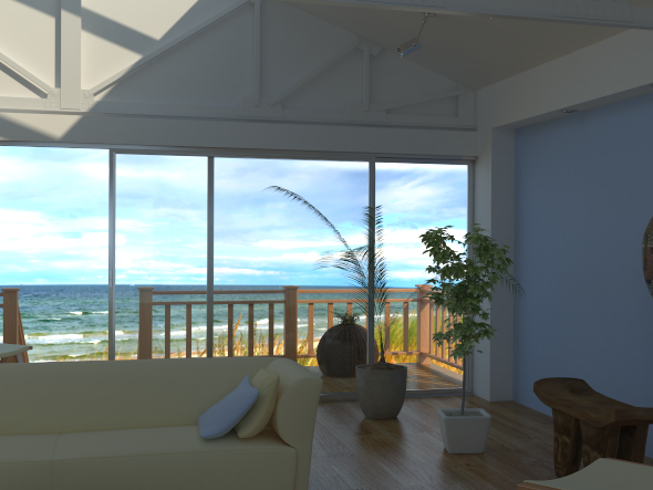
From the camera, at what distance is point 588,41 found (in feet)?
19.9

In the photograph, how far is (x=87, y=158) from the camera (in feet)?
45.8

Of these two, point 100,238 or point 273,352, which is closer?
point 273,352

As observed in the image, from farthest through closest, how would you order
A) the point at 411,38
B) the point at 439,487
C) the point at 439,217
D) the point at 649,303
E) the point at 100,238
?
1. the point at 100,238
2. the point at 439,217
3. the point at 411,38
4. the point at 649,303
5. the point at 439,487

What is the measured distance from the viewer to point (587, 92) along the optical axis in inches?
242

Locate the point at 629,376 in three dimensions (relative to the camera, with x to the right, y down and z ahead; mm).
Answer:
(1894, 827, 6006)

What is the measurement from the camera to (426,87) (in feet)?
26.6

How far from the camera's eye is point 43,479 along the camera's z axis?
445 centimetres

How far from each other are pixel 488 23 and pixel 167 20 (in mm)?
2586

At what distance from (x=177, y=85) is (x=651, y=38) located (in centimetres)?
375

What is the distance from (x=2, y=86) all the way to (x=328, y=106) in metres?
2.42

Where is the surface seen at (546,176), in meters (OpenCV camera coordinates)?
(1.64, -0.51, 7.24)

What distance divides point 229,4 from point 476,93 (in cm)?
212

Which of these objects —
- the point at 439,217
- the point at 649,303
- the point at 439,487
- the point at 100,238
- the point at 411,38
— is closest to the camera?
the point at 439,487

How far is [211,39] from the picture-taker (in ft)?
25.4

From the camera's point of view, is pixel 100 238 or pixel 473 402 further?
pixel 100 238

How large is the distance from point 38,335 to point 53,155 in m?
2.47

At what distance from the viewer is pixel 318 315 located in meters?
7.90

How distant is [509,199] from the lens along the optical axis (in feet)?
25.7

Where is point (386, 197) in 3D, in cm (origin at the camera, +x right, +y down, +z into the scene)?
(50, -39, 805)

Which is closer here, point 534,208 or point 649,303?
point 649,303

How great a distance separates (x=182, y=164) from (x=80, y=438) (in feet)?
10.7

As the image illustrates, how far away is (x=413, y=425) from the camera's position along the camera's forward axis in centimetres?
685
